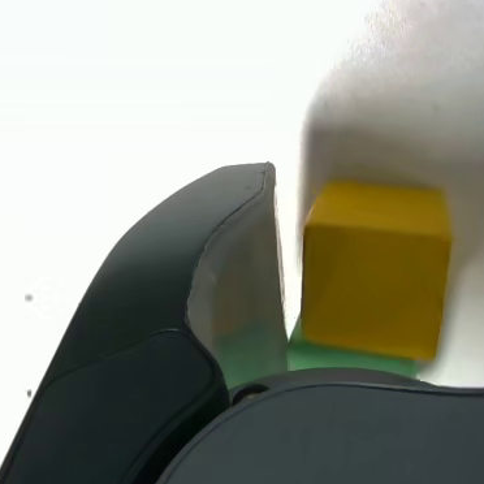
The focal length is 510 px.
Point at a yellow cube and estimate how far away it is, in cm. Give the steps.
Pixel: (376, 241)
Edge pixels: (303, 260), (447, 277)
Size in pixels = √((447 - 303)² + (277 - 260)²) = 145 px
Actual size ≈ 3.7 cm
Depth = focal length × actual size / size in pixels = 510 × 3.7 / 145 = 13.0 cm
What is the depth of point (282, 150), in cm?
17.9
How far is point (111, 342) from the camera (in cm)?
7.3
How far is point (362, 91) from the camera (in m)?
0.164
